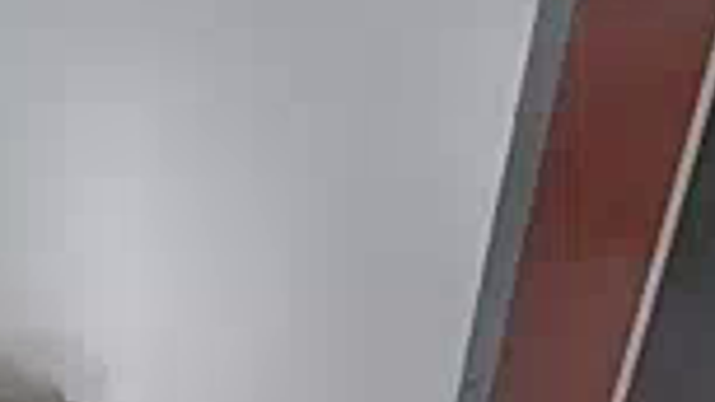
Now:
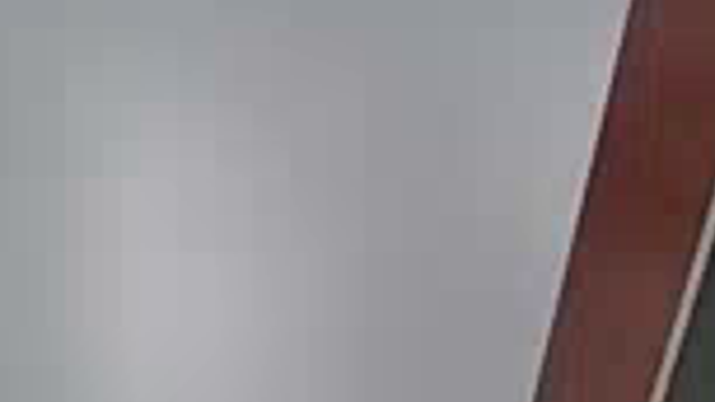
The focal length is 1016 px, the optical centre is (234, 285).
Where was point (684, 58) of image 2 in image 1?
[638, 56]
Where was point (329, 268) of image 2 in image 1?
[224, 251]
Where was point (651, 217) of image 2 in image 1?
[609, 214]
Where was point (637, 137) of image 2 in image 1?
[593, 135]
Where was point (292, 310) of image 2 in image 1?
[186, 294]
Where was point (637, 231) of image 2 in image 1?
[596, 228]
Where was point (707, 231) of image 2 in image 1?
[666, 228]
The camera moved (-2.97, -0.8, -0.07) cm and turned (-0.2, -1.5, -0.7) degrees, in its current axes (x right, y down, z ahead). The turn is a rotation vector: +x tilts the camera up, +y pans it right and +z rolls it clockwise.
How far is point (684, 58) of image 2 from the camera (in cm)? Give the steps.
Match in image 1: (638, 56)
Lens distortion: small
Corrected for the turn = (638, 56) rotated by (0.2, 1.5, 0.7) degrees = (672, 55)
Parallax in x = 672 - 684 = -12 px
Pixels from centre = 672 - 234 = 438 px
Depth = (focal length * move right - pixels from centre * move ahead) / parallax = (1016 * (-2.97) - 438 * (-0.07)) / (-12) = (-3017.52 - (-30.66)) / (-12) = -2986.86 / (-12) = 248.9 cm
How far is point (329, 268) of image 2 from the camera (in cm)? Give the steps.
Match in image 1: (224, 251)
Lens distortion: small
Corrected for the turn = (224, 251) rotated by (0.2, 1.5, 0.7) degrees = (251, 247)
Parallax in x = 251 - 329 = -78 px
Pixels from centre = 251 - 234 = 17 px
Depth = (focal length * move right - pixels from centre * move ahead) / parallax = (1016 * (-2.97) - 17 * (-0.07)) / (-78) = (-3017.52 - (-1.19)) / (-78) = -3016.33 / (-78) = 38.7 cm
